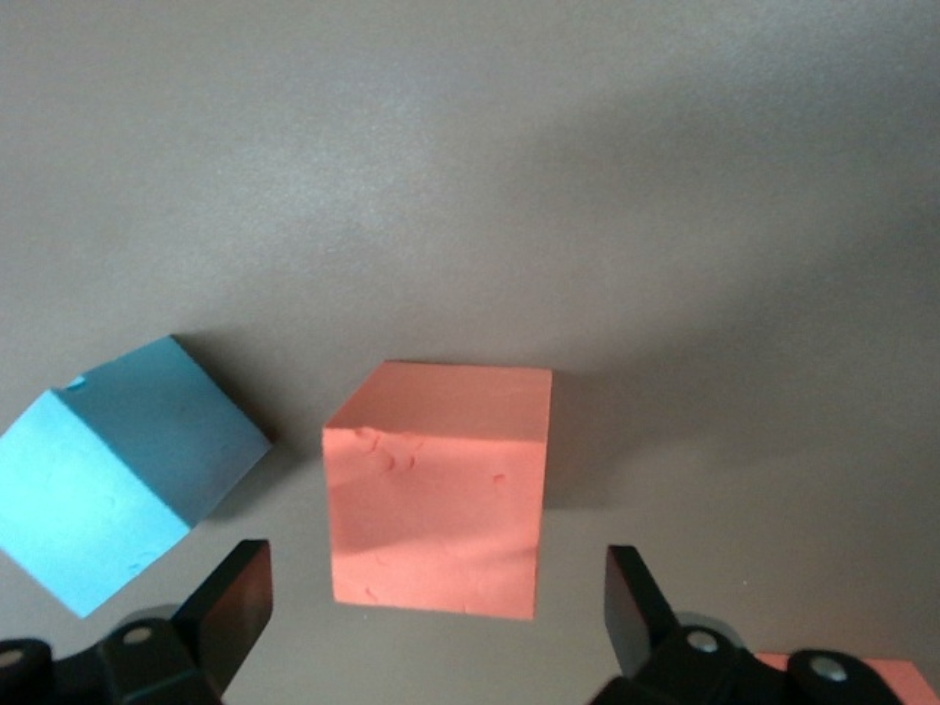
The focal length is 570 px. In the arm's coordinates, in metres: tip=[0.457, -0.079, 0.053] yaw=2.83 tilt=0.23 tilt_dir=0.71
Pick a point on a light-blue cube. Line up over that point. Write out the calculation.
Light-blue cube: at (118, 475)
Where the gripper would land: (439, 571)
Gap right in the image ≈ -0.097 m
Gap up in the image ≈ 0.025 m
Image right, in the arm's axes = (cos(yaw), sin(yaw)) = (cos(2.83), sin(2.83)) = (-0.952, 0.307)
Image up, in the arm's axes = (-sin(yaw), cos(yaw)) = (-0.307, -0.952)
Move = gap right · image right + gap up · image up = -0.097 · (-0.952, 0.307) + 0.025 · (-0.307, -0.952) = (0.085, -0.054) m
Target = tip + move = (0.457, -0.079) + (0.085, -0.054) = (0.542, -0.133) m
Distance to move = √(0.085² + (-0.054)²) = 0.101 m
Lined up to begin with (within 0.02 m)? 0.101 ≥ 0.02, so no
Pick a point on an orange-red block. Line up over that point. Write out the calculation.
Orange-red block: at (439, 492)
Where the gripper would land: (439, 571)
Gap right in the image ≈ 0.001 m
Gap up in the image ≈ 0.026 m
Image right, in the arm's axes = (cos(yaw), sin(yaw)) = (cos(2.83), sin(2.83)) = (-0.952, 0.307)
Image up, in the arm's axes = (-sin(yaw), cos(yaw)) = (-0.307, -0.952)
Move = gap right · image right + gap up · image up = 0.001 · (-0.952, 0.307) + 0.026 · (-0.307, -0.952) = (-0.009, -0.024) m
Target = tip + move = (0.457, -0.079) + (-0.009, -0.024) = (0.448, -0.103) m
Distance to move = √((-0.009)² + (-0.024)²) = 0.026 m
Lined up to begin with (within 0.02 m)? 0.026 ≥ 0.02, so no
